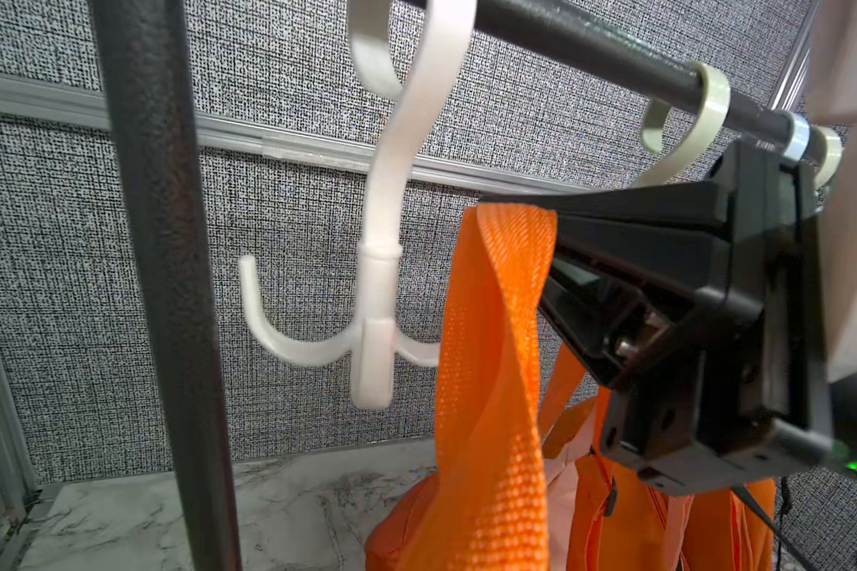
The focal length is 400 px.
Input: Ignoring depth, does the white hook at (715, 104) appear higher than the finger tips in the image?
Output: yes
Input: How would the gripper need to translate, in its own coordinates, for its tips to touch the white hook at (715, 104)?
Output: right 4.1 inches, then up 3.3 inches, then forward 4.7 inches
